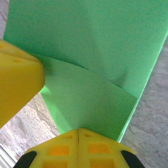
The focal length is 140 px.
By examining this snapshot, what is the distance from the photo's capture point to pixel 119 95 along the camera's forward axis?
6.7 cm

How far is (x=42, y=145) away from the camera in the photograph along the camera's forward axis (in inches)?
2.71

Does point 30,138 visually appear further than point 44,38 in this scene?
Yes

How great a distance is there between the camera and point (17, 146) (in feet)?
0.56

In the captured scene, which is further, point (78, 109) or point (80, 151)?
point (78, 109)

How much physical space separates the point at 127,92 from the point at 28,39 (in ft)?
0.25

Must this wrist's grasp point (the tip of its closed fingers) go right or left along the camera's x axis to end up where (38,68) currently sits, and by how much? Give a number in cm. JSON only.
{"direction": "left", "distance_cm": 2.1}

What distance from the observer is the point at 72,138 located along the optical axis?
0.08 m

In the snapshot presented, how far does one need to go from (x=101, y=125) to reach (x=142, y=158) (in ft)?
0.09

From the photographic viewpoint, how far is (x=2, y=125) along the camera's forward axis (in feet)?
0.21

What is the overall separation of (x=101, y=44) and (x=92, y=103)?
32 millimetres

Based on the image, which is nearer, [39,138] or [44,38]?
[44,38]

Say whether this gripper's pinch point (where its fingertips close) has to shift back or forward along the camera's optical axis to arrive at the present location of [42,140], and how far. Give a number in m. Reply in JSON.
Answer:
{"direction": "forward", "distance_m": 0.036}

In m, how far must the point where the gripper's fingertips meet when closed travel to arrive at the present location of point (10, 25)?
0.10

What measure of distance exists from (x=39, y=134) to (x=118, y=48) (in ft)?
0.36

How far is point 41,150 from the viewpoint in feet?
0.21

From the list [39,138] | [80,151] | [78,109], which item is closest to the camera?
[80,151]

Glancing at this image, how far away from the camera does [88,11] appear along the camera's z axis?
64 mm

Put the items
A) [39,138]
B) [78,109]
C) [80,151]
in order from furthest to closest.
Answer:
[39,138] > [78,109] > [80,151]

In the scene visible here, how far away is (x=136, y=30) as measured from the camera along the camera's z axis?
5.5cm

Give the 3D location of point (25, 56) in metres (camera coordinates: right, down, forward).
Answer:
(-0.033, -0.015, 0.075)

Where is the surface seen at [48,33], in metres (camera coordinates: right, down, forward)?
(-0.021, -0.030, 0.081)

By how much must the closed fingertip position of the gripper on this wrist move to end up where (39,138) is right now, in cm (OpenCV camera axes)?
(-3.9, 1.8, 3.7)

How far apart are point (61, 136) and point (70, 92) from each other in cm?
2.7

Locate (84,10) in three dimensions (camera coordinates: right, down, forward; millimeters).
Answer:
(0, -35, 65)

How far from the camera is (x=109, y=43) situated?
0.06 meters
